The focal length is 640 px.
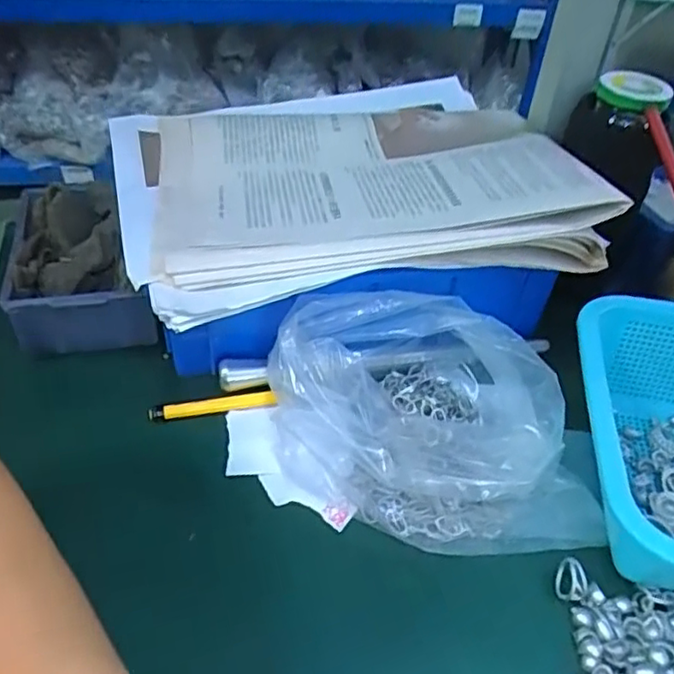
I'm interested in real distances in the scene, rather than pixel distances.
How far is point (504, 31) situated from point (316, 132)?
4.899 feet

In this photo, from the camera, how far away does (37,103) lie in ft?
7.78

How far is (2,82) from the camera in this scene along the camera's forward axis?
2395 mm

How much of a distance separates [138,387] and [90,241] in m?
0.12

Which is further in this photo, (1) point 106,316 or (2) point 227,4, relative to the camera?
(2) point 227,4

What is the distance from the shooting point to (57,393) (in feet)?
1.58

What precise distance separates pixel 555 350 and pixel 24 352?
38.6 cm

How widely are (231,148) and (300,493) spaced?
24.8 cm

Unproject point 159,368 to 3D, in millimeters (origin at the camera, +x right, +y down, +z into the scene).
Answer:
(-132, 23, 473)

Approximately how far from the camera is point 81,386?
478 millimetres

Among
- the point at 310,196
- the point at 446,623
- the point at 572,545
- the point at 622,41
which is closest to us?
the point at 446,623

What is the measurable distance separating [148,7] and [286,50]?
60.4 cm

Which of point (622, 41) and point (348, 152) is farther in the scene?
point (622, 41)

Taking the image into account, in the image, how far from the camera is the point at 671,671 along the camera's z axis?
29.7 centimetres

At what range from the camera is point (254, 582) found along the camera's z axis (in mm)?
345

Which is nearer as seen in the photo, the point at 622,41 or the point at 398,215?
the point at 398,215

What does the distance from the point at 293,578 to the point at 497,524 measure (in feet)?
0.39

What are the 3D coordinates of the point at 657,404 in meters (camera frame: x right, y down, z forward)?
(0.217, 0.046, 0.432)

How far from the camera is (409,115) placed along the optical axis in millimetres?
502

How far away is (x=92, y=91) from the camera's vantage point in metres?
2.17

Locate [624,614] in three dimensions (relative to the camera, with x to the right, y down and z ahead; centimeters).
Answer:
(14.8, 14.3, 32.8)

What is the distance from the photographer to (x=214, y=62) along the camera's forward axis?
2069mm

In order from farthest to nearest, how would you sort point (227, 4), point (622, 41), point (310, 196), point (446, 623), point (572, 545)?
point (227, 4) > point (622, 41) > point (310, 196) > point (572, 545) > point (446, 623)
